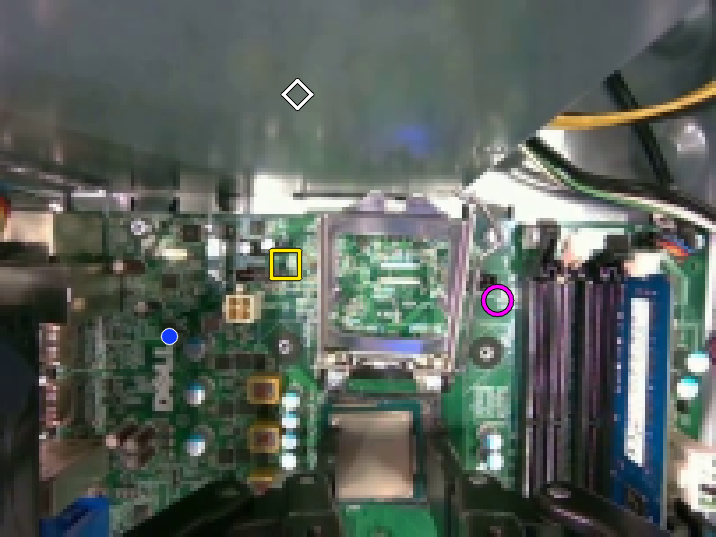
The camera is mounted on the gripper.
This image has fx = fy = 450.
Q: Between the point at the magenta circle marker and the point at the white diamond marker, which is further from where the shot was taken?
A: point at the magenta circle marker
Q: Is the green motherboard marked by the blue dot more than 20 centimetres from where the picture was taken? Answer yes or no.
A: No.
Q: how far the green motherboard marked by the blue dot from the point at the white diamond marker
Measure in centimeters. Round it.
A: 13
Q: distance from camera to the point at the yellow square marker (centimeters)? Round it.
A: 17
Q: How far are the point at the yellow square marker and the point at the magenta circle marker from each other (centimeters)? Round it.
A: 8
